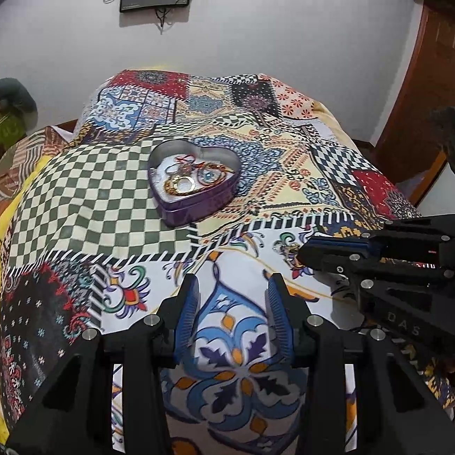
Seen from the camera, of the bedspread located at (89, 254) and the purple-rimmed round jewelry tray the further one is the purple-rimmed round jewelry tray.
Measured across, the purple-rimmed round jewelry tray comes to 93 mm.
